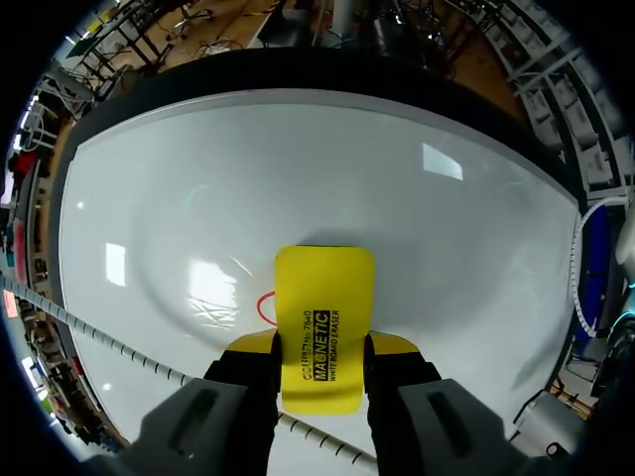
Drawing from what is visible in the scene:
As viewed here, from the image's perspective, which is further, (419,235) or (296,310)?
(419,235)

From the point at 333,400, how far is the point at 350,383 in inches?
0.60

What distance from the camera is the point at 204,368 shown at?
0.408 feet

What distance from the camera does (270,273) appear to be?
127 mm

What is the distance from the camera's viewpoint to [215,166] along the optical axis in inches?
4.90

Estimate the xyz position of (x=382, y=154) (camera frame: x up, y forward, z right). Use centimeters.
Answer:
(6.0, 12.8, 4.0)

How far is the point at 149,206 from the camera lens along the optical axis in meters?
0.123

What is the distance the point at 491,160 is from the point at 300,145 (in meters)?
0.168

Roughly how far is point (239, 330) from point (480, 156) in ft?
0.776

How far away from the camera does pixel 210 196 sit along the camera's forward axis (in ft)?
0.409

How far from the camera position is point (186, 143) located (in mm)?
123

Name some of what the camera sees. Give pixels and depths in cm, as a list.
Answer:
- eraser [324,328]: 9.4 cm

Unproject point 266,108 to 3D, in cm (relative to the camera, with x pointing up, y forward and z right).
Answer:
(9.7, 12.5, -4.1)

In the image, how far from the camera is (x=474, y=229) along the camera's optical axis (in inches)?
5.19

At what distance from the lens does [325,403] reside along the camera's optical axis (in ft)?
0.301

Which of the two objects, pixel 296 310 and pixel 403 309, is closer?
pixel 296 310

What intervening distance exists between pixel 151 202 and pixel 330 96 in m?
0.161
